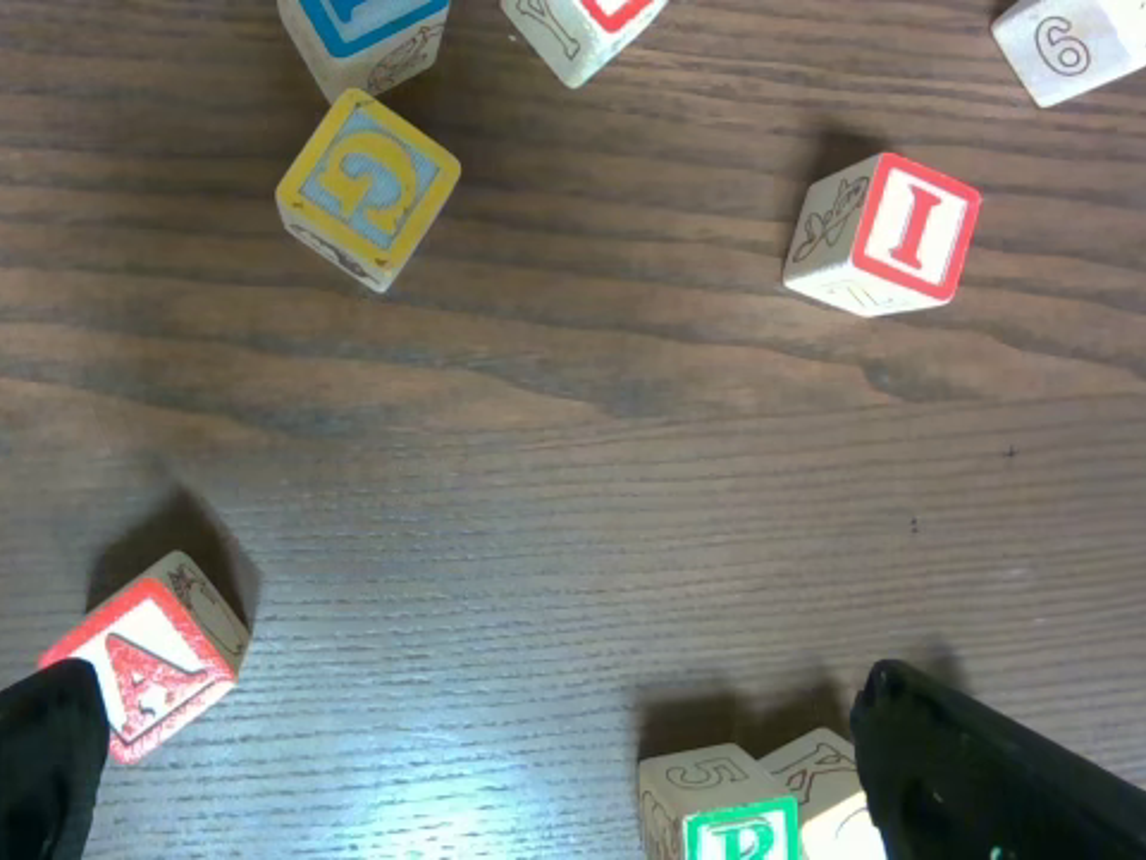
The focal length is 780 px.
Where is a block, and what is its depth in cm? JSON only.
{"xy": [889, 213], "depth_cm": 18.8}
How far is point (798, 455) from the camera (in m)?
0.219
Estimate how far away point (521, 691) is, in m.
0.207
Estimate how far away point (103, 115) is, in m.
0.185
